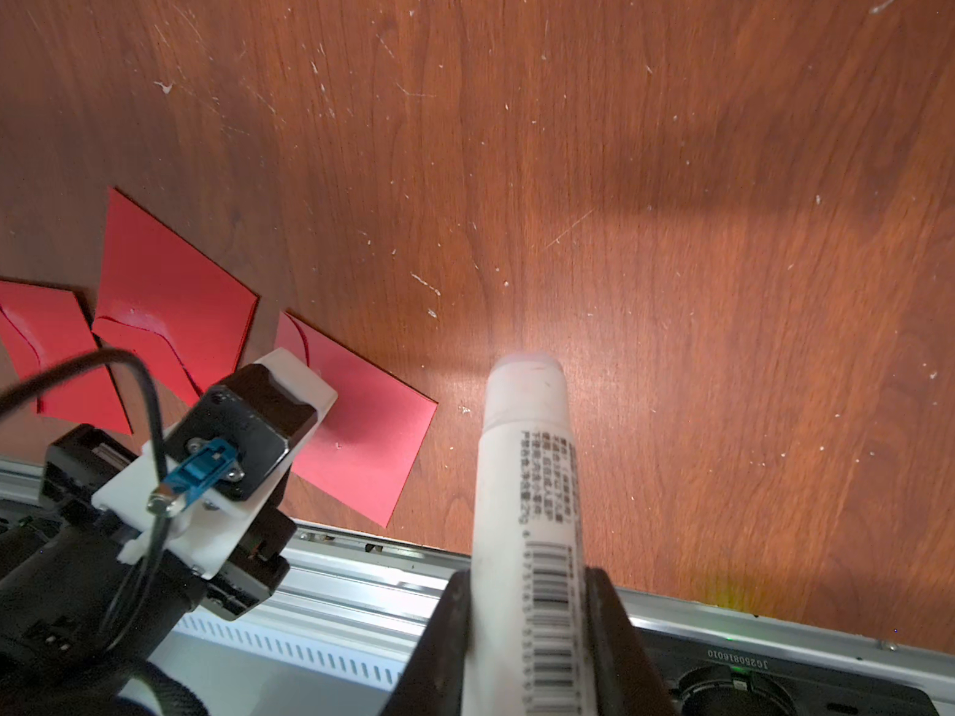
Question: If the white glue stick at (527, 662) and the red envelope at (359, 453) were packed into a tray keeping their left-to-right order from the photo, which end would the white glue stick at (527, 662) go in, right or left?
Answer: right

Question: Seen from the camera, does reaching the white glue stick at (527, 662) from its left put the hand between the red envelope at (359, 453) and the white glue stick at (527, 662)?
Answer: yes

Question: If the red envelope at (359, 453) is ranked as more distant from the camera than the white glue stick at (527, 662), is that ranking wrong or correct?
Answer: correct

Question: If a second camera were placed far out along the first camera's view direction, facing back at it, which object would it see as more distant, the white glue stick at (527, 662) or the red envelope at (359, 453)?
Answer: the white glue stick

